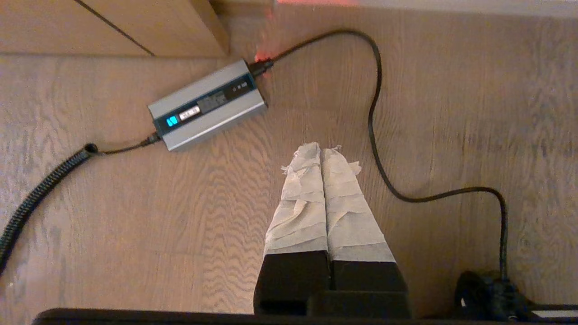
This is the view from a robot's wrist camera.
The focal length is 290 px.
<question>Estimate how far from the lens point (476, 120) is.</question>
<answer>0.631 meters</answer>
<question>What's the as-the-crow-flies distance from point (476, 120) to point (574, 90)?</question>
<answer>0.217 meters</answer>
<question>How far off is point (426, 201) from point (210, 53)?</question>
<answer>0.563 meters</answer>
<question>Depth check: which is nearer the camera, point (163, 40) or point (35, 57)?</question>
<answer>Point (163, 40)</answer>
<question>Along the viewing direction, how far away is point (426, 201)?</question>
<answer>0.634 meters</answer>
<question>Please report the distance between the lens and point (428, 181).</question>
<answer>0.634 meters</answer>
